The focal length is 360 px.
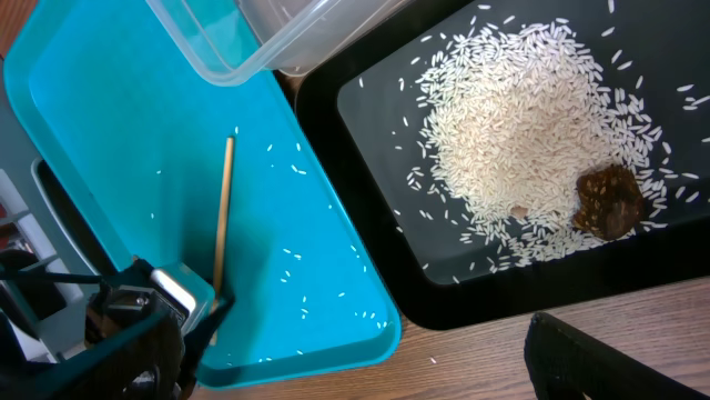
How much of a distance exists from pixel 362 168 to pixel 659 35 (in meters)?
0.179

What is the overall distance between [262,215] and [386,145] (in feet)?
0.425

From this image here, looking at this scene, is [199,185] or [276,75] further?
[199,185]

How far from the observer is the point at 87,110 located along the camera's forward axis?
1.173ft

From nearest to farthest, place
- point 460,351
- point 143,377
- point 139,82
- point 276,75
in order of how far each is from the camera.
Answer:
point 143,377
point 276,75
point 460,351
point 139,82

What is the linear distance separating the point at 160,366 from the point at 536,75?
22.0 centimetres

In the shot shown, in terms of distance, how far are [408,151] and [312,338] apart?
0.203 metres

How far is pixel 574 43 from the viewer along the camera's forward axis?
0.191 meters

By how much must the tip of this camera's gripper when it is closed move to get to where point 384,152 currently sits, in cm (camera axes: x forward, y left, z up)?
(15.9, -2.3, 6.7)

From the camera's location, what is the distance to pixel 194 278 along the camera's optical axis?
27.0 cm

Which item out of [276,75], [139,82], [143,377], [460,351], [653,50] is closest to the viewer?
[143,377]

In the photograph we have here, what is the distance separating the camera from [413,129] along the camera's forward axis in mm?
240

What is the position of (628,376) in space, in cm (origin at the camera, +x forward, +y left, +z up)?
(6.2, -4.8, -3.1)

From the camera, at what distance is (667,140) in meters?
0.190

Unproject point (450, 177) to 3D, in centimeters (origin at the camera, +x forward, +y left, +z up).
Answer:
(24.1, -6.6, 1.4)

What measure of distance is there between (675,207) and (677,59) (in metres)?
0.079

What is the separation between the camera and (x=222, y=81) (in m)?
0.165

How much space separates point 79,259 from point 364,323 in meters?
0.317

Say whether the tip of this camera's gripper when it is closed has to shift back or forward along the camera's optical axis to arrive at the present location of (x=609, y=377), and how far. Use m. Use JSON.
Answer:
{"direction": "back", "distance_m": 0.030}

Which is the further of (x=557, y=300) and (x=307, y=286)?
(x=307, y=286)

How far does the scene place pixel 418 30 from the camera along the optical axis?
0.715 ft

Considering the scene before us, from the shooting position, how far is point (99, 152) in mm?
371

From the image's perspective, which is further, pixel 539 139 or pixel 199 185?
pixel 199 185

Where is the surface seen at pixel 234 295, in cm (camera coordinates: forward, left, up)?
(36.1, 11.8, -9.7)

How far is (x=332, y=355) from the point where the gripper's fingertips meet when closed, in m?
0.260

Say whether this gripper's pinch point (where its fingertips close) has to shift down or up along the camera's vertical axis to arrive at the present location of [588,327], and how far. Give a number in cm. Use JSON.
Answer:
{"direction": "down", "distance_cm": 5.2}

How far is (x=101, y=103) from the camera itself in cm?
34.6
